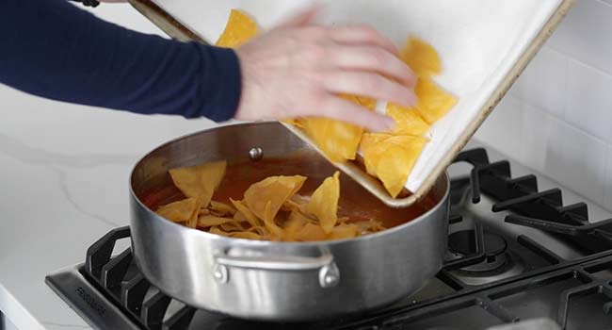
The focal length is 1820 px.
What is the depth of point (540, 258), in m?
1.878
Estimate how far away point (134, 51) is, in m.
1.604
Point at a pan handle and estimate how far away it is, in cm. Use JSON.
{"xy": [279, 266], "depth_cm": 160.2}
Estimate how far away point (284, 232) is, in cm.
178.5
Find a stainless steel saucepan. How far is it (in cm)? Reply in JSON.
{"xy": [275, 261], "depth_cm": 160.5}
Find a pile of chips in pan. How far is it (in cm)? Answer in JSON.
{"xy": [262, 208], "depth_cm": 182.8}
